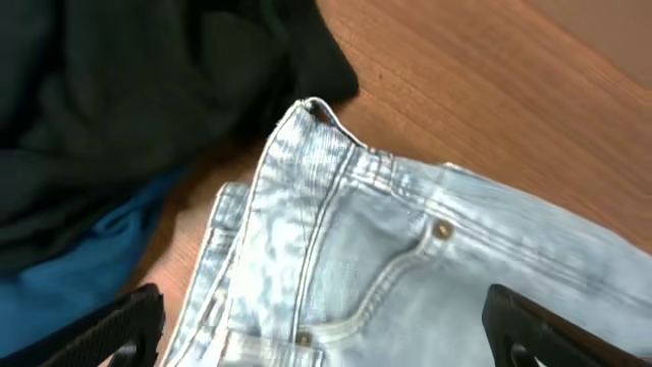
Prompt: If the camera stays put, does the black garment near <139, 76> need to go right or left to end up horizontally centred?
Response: right

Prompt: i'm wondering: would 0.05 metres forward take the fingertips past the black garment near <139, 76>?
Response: no

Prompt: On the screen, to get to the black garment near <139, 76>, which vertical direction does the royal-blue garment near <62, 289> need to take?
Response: up

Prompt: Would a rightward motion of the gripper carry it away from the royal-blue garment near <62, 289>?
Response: yes

